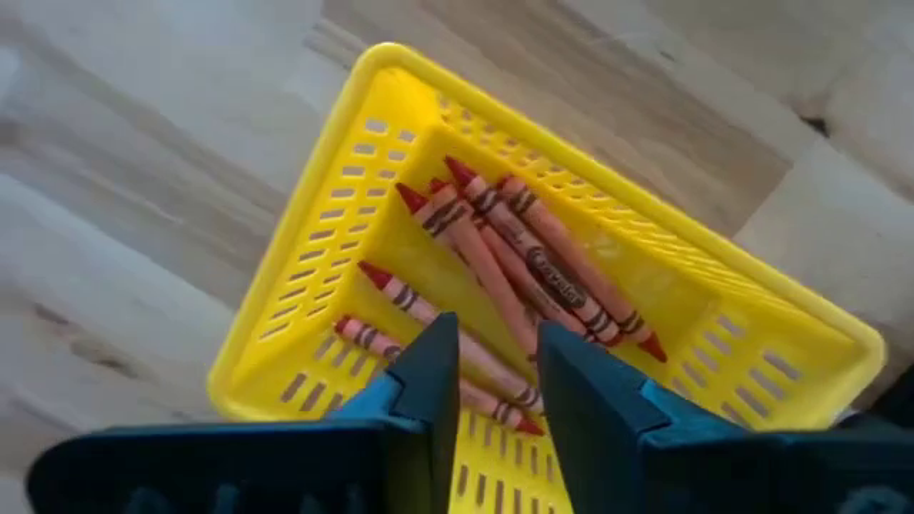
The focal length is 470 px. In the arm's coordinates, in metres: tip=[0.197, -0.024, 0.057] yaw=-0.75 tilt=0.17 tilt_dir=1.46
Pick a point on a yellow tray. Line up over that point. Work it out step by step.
Yellow tray: at (776, 357)
Going straight down, the gripper lands at: (512, 272)
Error right in the image ≈ 0.081 m
Error up in the image ≈ -0.019 m
Image right, in the arm's axes = (cos(yaw), sin(yaw)) = (cos(-0.75), sin(-0.75)) = (0.732, -0.682)
Image up, in the arm's axes = (-sin(yaw), cos(yaw)) = (0.682, 0.732)
Move = error right × image right + error up × image up = 0.081 × (0.732, -0.682) + (-0.019) × (0.682, 0.732) = (0.046, -0.069) m
New position = tip + move = (0.197, -0.024) + (0.046, -0.069) = (0.243, -0.093) m
Distance to move = √(0.046² + (-0.069)²) = 0.083 m
Lined up before the move (within 0.02 m)? 0.083 ≥ 0.02, so no
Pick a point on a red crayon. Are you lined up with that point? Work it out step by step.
Red crayon: at (569, 293)
Going straight down, the gripper lands at: (512, 272)
Error right in the image ≈ 0.020 m
Error up in the image ≈ -0.007 m
Image right, in the arm's axes = (cos(yaw), sin(yaw)) = (cos(-0.75), sin(-0.75)) = (0.732, -0.682)
Image up, in the arm's axes = (-sin(yaw), cos(yaw)) = (0.682, 0.732)
Move = error right × image right + error up × image up = 0.020 × (0.732, -0.682) + (-0.007) × (0.682, 0.732) = (0.010, -0.019) m
New position = tip + move = (0.197, -0.024) + (0.010, -0.019) = (0.207, -0.043) m
Distance to move = √(0.010² + (-0.019)²) = 0.021 m
Lined up (within 0.02 m)? 0.021 ≥ 0.02, so no
